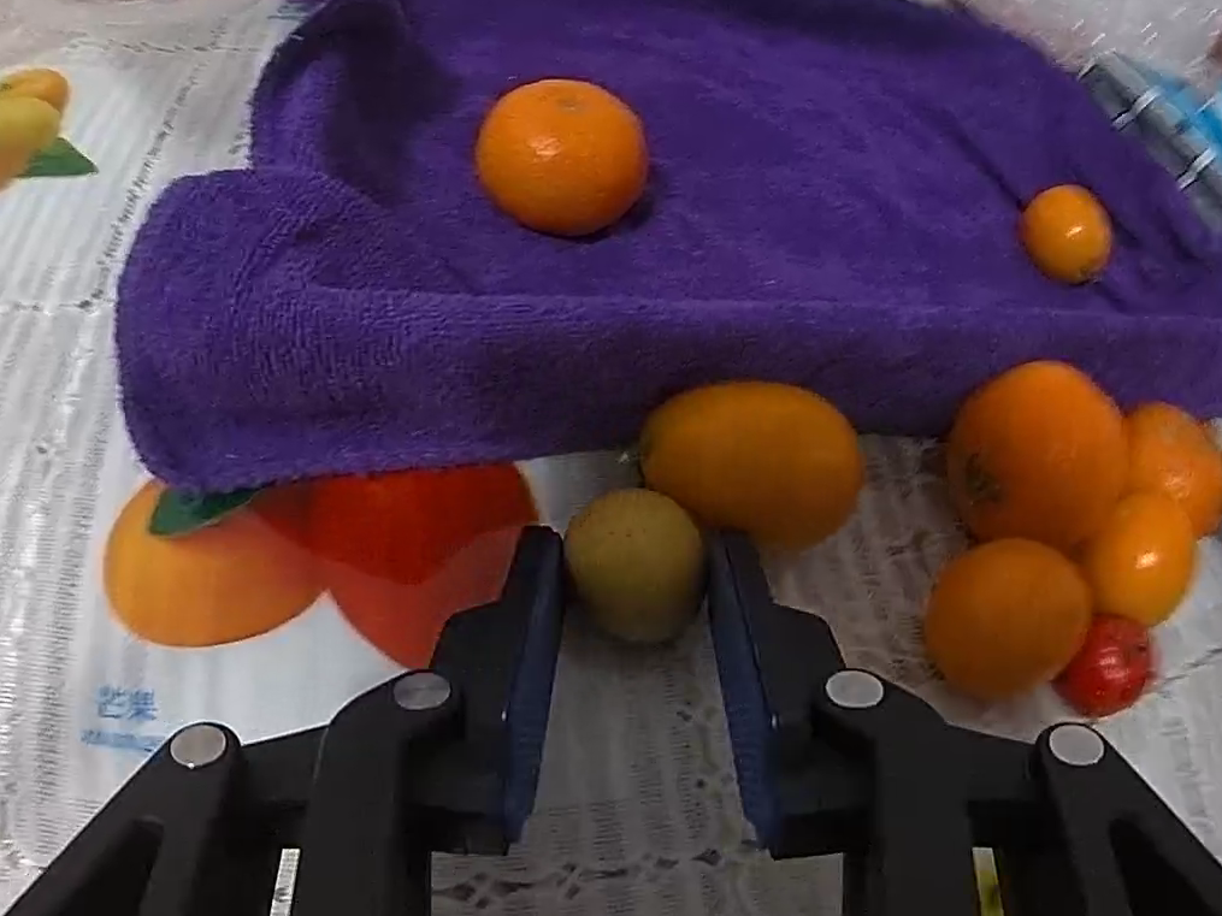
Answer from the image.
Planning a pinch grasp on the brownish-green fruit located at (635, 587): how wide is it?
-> 2.1 centimetres
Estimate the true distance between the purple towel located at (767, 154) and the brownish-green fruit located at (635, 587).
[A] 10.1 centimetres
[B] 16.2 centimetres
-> B
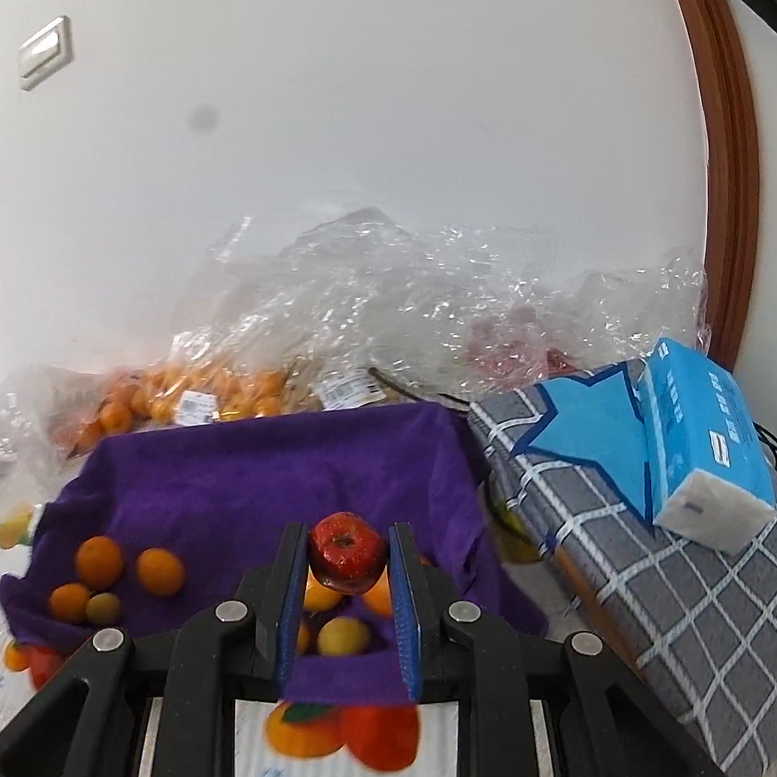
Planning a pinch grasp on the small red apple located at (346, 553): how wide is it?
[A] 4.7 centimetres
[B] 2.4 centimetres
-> B
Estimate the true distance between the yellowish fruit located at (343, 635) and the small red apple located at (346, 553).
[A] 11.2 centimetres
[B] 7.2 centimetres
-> A
